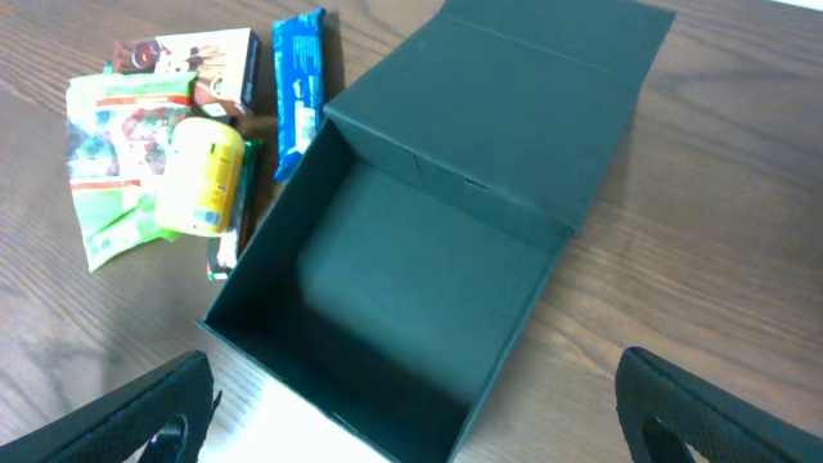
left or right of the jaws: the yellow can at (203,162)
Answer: Left
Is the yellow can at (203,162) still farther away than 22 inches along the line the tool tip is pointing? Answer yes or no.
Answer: No
